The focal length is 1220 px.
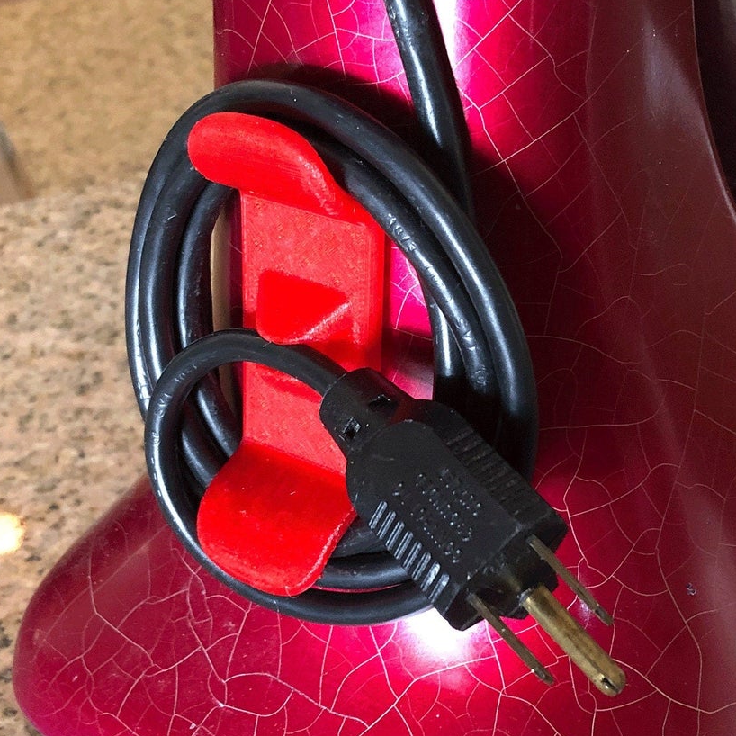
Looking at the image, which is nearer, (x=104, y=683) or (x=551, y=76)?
(x=551, y=76)

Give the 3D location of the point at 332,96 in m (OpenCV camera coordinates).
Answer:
(-0.01, -0.06, 0.26)

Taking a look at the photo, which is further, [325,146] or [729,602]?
[729,602]

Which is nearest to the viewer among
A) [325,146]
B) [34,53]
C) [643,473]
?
[325,146]

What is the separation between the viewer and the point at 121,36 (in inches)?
59.5

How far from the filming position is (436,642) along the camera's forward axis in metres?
0.31

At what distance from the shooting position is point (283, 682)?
0.32 m

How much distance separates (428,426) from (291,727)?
115mm

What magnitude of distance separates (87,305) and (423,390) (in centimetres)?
30

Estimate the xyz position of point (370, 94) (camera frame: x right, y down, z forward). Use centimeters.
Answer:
(0, -6, 28)

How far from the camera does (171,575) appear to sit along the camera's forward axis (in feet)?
1.16

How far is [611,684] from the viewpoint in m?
0.22

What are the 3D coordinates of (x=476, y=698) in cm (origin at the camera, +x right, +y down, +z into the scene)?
(3, 8, 31)

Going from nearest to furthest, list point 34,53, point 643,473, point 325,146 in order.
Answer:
point 325,146 < point 643,473 < point 34,53

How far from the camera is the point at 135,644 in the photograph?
0.35 meters

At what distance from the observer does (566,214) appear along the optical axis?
0.29 metres

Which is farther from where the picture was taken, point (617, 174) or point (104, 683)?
point (104, 683)

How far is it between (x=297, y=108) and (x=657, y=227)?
10cm

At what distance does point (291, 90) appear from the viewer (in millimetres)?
264

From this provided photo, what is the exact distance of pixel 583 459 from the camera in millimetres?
307

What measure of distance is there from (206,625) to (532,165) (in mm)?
157

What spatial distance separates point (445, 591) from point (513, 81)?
0.12 m

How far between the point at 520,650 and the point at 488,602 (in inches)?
0.5
